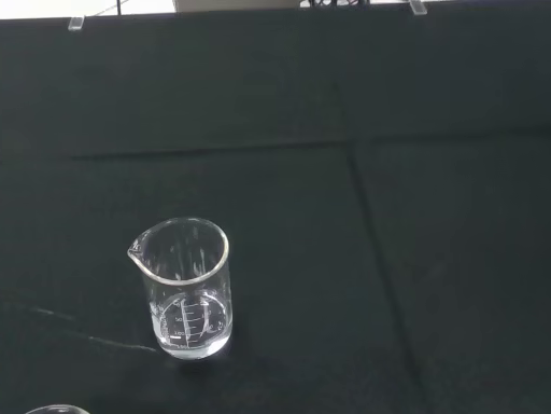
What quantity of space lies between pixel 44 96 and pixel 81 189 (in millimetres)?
191

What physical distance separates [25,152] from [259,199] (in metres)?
0.271

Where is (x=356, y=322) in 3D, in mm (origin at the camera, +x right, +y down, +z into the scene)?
(69, 98, 556)

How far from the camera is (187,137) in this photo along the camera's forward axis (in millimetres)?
750

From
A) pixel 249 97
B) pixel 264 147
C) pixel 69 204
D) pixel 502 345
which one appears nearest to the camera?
pixel 502 345

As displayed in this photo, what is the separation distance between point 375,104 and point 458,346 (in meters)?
0.353

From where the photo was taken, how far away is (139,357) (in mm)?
533

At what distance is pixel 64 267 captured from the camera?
60.5 centimetres

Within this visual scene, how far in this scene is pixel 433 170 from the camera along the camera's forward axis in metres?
0.704

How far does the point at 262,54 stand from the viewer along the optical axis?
0.887m

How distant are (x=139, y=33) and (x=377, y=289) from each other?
0.547m

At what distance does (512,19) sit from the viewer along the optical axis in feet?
3.113

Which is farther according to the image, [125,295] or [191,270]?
[125,295]

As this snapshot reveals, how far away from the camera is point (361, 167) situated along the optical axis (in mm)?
708

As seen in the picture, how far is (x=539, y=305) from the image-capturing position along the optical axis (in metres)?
0.568

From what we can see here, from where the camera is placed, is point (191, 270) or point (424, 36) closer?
point (191, 270)

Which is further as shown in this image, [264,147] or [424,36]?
[424,36]

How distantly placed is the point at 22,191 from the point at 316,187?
304 millimetres

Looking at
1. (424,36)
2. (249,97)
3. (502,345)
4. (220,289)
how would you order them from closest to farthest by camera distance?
(220,289), (502,345), (249,97), (424,36)

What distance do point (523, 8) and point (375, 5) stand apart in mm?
218

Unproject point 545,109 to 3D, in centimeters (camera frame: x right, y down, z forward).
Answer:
(32.1, -11.6, 78.5)

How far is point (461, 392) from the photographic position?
0.507 metres

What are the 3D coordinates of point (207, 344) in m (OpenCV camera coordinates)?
(-0.054, 0.109, 0.523)
